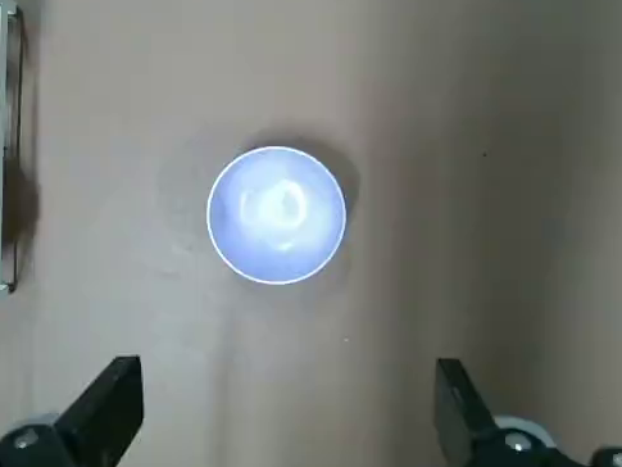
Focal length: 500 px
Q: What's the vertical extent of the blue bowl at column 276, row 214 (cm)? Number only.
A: 3.7
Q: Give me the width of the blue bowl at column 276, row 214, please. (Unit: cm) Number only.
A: 13.9
